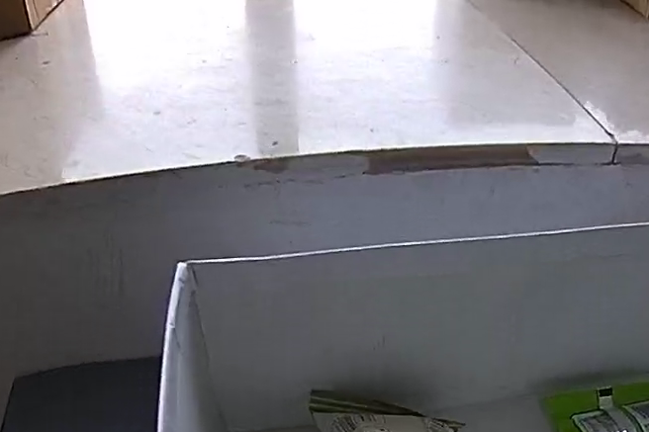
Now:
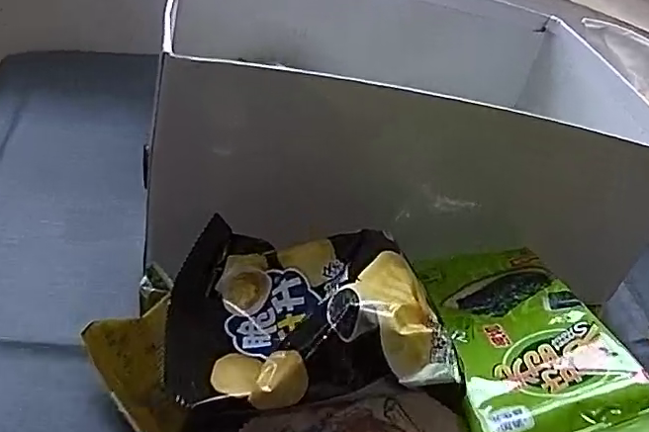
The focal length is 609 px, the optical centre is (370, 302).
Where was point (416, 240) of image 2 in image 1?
out of view
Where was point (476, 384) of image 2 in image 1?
out of view
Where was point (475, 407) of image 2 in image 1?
out of view
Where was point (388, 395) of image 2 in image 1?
out of view
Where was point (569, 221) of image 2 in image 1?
out of view
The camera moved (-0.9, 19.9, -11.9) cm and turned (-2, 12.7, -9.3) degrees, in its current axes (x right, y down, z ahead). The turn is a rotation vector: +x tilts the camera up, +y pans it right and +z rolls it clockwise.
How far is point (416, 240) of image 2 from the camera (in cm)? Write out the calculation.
In image 1: out of view, so can't triangulate
Depth by eye ~ 30.3 cm
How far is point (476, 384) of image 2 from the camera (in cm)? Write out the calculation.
In image 1: out of view, so can't triangulate
Depth by eye ~ 22.4 cm
